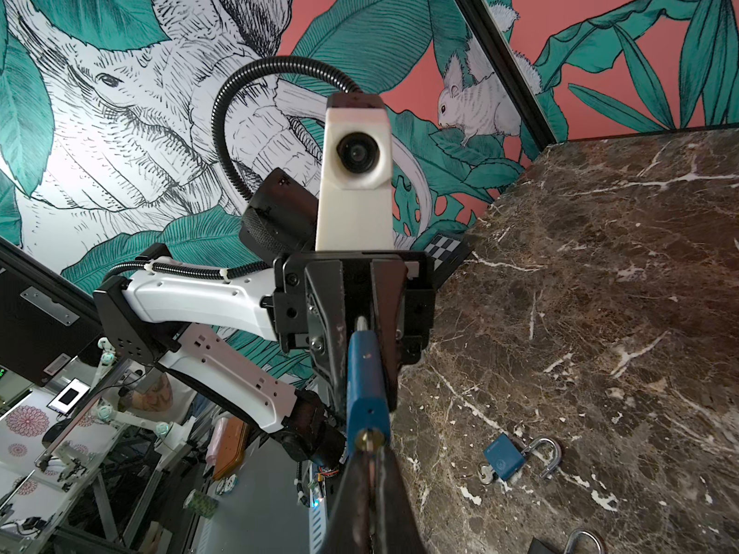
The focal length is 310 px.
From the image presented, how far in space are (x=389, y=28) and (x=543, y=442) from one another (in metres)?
0.754

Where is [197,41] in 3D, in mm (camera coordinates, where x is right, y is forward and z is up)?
(-325, 600, 417)

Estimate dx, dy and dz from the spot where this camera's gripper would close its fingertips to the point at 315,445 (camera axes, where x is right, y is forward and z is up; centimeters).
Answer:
(-8.8, 40.9, -20.7)

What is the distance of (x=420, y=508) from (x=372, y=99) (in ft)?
1.437

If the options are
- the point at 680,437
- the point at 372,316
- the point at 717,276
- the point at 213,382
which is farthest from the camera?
the point at 213,382

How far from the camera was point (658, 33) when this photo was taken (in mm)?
465

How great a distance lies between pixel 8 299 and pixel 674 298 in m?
1.193

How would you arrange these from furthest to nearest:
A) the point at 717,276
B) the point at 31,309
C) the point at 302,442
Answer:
the point at 31,309 → the point at 302,442 → the point at 717,276

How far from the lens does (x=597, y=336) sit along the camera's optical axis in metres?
0.378

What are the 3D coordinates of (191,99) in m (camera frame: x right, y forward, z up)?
(-0.352, 0.624, 0.327)

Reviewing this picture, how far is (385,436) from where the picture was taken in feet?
0.302

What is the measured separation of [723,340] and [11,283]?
3.973 ft

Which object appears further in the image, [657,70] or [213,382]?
[657,70]

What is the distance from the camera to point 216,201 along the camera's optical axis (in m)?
0.688

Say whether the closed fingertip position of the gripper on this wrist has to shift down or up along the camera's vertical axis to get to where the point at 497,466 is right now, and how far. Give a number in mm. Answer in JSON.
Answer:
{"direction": "down", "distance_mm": 149}

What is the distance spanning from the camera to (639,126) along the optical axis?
578 millimetres

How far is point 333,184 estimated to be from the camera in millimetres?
168

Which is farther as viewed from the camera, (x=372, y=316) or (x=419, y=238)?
(x=419, y=238)

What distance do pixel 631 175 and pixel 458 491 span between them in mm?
527

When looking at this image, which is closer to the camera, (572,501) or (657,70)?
(572,501)

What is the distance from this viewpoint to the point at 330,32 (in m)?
0.648

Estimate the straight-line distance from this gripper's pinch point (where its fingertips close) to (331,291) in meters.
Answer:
0.080

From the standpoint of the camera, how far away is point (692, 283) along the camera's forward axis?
343 millimetres

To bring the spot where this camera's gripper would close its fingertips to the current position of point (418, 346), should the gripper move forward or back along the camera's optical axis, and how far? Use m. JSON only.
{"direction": "forward", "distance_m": 0.110}

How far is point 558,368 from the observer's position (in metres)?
0.386

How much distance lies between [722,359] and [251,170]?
762 millimetres

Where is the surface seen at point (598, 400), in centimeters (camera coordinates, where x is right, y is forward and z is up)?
(24.8, 33.2, -12.6)
